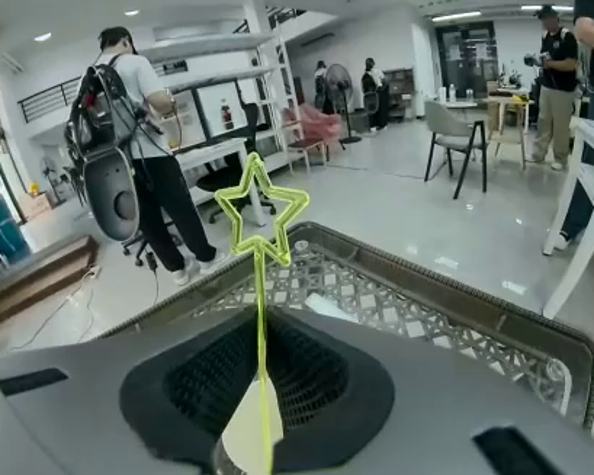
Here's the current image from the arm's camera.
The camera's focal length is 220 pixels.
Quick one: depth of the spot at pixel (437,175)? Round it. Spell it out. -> One hundred ninety-eight centimetres
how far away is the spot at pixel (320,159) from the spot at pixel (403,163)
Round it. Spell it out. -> One hundred fourteen centimetres
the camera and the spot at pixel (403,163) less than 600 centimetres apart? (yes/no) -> Yes
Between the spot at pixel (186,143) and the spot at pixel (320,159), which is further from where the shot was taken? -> The spot at pixel (320,159)
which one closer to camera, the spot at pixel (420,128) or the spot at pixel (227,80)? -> The spot at pixel (227,80)
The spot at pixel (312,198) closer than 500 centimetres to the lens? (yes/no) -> Yes
